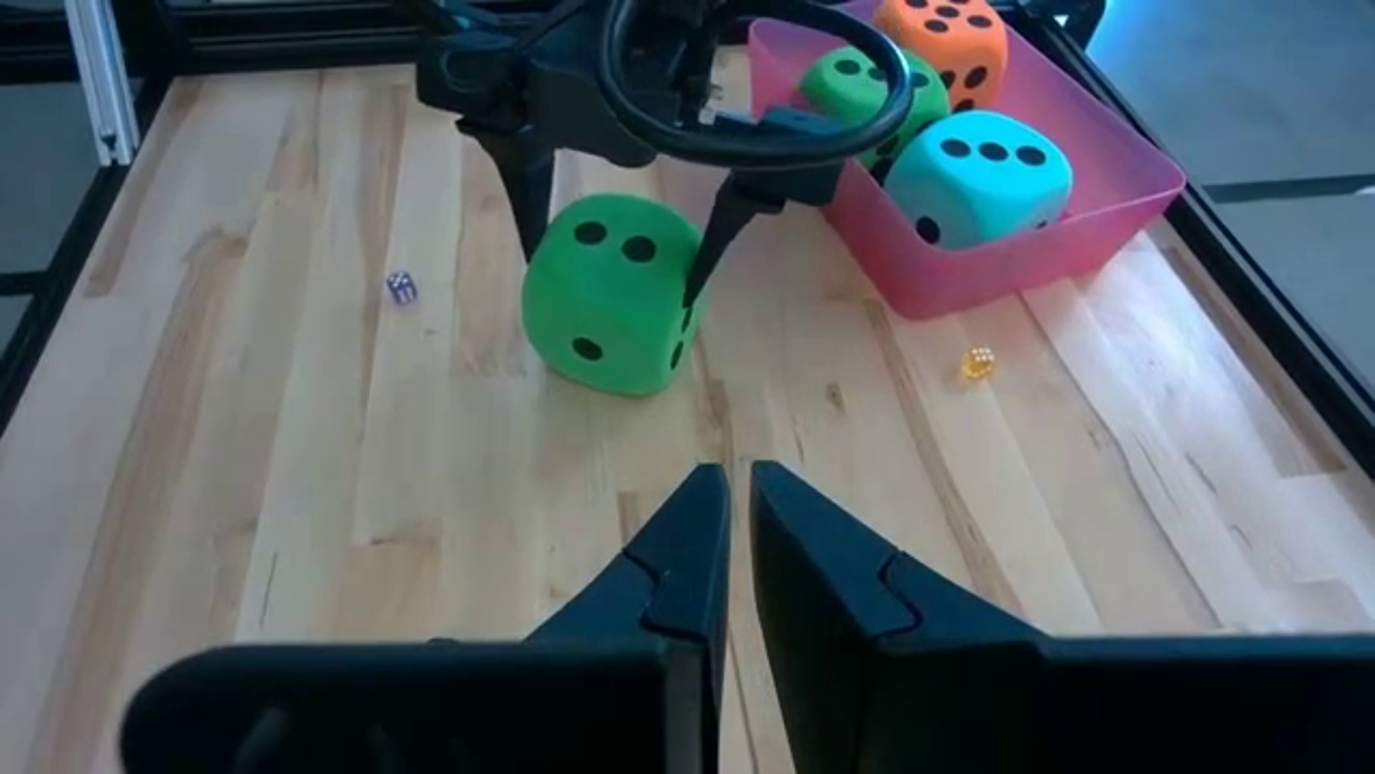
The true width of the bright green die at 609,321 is 0.089 meters.
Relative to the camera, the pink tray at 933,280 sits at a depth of 0.399 meters.
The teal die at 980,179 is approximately 0.096 meters in width.
